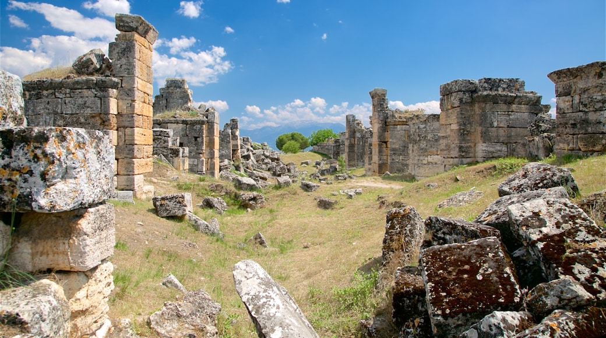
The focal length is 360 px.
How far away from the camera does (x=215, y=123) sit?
17.9m

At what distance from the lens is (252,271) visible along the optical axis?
333 cm

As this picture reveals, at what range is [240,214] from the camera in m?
11.6

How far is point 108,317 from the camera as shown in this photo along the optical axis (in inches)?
132

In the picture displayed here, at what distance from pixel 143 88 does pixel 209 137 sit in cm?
748

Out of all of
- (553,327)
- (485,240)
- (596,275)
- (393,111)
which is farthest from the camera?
(393,111)

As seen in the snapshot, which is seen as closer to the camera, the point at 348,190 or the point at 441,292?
the point at 441,292

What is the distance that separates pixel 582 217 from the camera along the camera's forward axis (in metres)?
3.14

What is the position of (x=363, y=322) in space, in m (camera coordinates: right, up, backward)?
(0.66, -1.69, -3.99)

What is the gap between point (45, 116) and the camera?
32.2ft

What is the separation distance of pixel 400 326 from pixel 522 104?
1078 centimetres

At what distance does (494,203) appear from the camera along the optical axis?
4.41 metres

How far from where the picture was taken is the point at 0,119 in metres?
2.89

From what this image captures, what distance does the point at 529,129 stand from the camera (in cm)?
1124

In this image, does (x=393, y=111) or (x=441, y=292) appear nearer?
(x=441, y=292)

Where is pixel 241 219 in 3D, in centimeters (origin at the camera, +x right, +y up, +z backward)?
(-186, -153, -1100)

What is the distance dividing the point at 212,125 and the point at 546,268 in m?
16.6

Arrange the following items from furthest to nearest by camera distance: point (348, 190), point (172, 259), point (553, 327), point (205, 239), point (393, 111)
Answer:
point (393, 111)
point (348, 190)
point (205, 239)
point (172, 259)
point (553, 327)

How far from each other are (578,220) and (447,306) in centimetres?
140

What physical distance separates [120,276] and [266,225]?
5995 millimetres

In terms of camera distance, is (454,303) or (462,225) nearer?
(454,303)

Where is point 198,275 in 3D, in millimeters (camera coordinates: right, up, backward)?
(-1702, -1750, -5938)

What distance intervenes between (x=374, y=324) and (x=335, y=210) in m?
8.07
